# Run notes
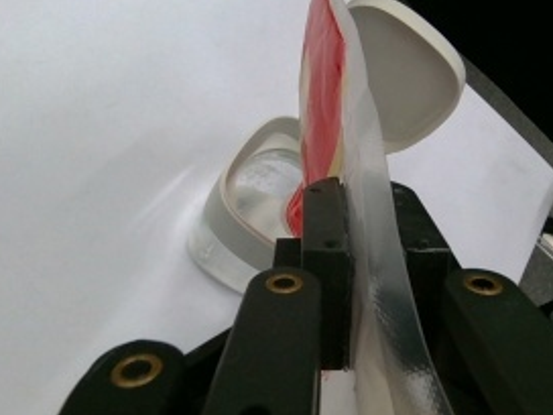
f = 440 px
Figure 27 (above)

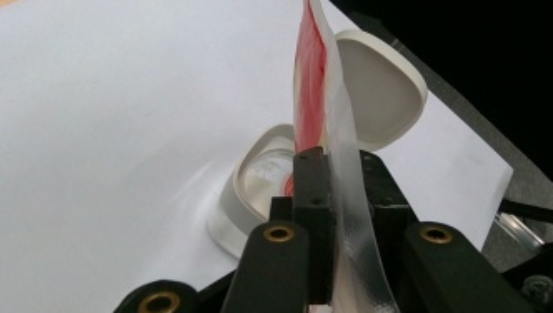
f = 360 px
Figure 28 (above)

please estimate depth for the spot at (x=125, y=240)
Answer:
Approximately 28 cm
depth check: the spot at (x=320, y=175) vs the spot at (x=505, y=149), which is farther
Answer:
The spot at (x=505, y=149)
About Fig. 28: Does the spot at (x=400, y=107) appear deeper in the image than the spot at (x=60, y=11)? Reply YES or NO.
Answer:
NO
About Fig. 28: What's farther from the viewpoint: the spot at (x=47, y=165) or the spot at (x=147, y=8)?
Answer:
The spot at (x=147, y=8)
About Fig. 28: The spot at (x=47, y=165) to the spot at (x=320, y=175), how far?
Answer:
Approximately 27 cm
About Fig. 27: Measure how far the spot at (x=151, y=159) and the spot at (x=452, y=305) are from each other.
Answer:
Approximately 28 cm
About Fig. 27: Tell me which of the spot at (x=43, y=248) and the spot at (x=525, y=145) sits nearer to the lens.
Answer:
The spot at (x=43, y=248)
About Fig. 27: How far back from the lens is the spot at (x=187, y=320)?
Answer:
Approximately 29 cm
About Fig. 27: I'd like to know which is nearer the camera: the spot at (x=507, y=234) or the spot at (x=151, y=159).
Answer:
The spot at (x=151, y=159)
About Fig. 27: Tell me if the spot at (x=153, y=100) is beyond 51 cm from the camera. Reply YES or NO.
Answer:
NO
